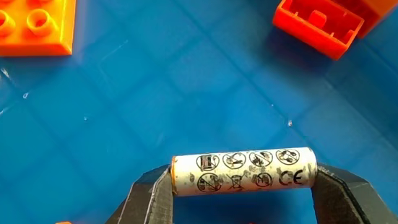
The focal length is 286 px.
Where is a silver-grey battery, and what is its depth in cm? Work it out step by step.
Location: (243, 171)
Edges: (171, 176), (316, 166)
Span in the image = √((316 − 171)² + (176 − 166)²) = 145 px
True span ≈ 4.9 cm
Depth = focal length × true span / span in the image = 286 × 4.9 / 145 = 9.7 cm
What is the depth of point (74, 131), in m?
0.11
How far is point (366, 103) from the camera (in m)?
0.12
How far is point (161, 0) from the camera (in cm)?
12.3
